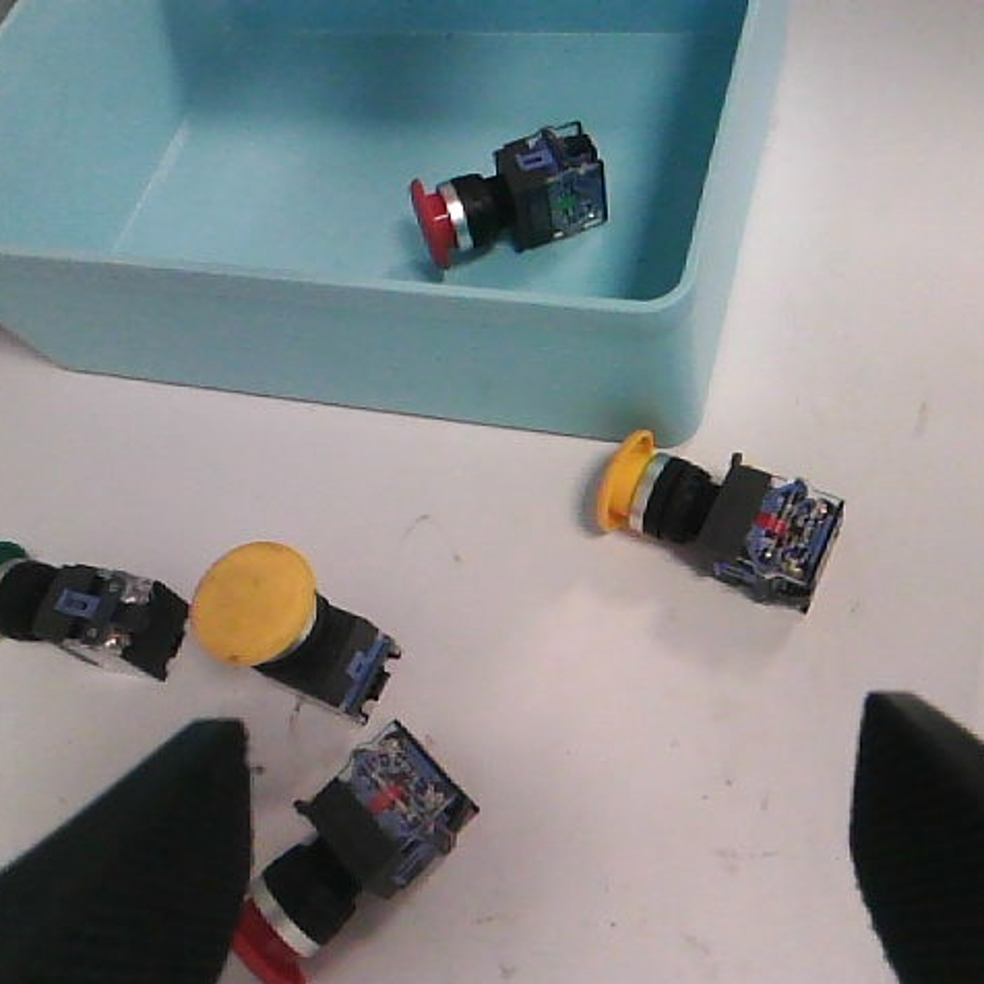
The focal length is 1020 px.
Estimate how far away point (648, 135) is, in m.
0.46
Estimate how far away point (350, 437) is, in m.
0.43
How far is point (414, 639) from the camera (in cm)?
38.6
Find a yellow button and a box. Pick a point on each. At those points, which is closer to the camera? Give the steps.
Yellow button: pixel (253, 608), depth: about 31.6 cm
Box: pixel (164, 180), depth: about 49.8 cm
Compare the depths: 31.6 < 49.8
Answer: yellow button
